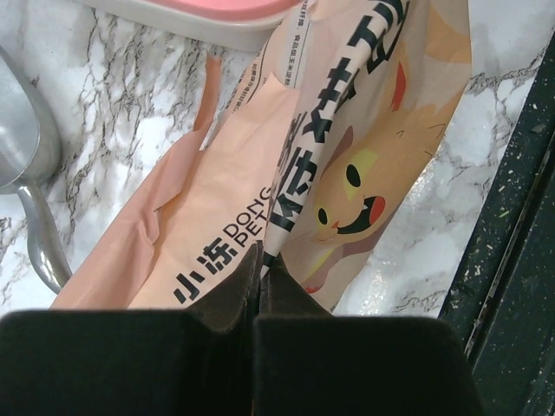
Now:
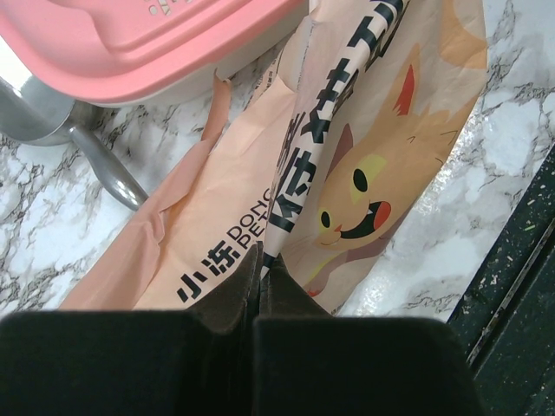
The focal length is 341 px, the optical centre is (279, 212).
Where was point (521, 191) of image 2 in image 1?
[490, 180]
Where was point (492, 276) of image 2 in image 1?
[476, 267]
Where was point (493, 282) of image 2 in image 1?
[477, 272]
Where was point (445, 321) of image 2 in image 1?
[435, 319]
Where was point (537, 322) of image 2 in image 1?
[525, 307]
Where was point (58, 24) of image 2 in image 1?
out of view
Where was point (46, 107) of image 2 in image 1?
[5, 158]
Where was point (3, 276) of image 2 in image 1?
out of view
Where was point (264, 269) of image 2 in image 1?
on the gripper
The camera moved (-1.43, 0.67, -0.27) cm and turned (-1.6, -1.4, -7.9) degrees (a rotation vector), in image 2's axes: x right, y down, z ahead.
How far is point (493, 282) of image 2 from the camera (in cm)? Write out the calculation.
Match in image 1: (477, 272)
Lens distortion: small
With the camera's turn undone = (477, 272) rotated by (1.6, 1.4, 7.9) degrees = (477, 290)
Disparity in x = 477 - 493 = -16 px
Pixels from centre = 477 - 279 = 198 px
Depth = (focal length · move right - pixels from centre · move ahead) / disparity = (341 · (-1.43) - 198 · (-0.27)) / (-16) = (-487.63 - (-53.46)) / (-16) = -434.17 / (-16) = 27.1 cm
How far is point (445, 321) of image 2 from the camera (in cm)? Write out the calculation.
Match in image 1: (435, 319)
Lens distortion: small
With the camera's turn undone = (435, 319) rotated by (1.6, 1.4, 7.9) degrees = (428, 331)
Disparity in x = 428 - 445 = -17 px
Pixels from centre = 428 - 279 = 149 px
Depth = (focal length · move right - pixels from centre · move ahead) / disparity = (341 · (-1.43) - 149 · (-0.27)) / (-17) = (-487.63 - (-40.23)) / (-17) = -447.4 / (-17) = 26.3 cm
